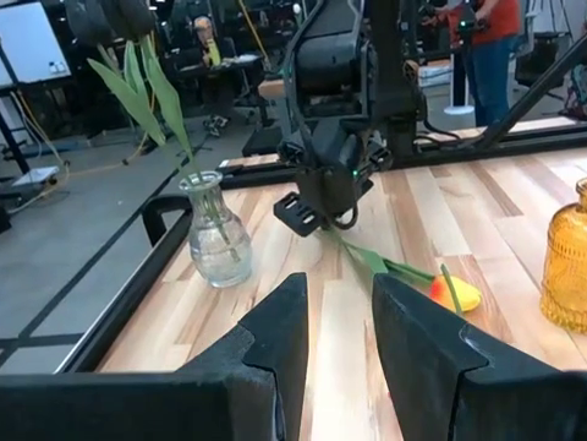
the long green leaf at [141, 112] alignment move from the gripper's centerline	Left by 18 centimeters, then up by 3 centimeters.
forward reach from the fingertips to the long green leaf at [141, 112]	32 centimeters.
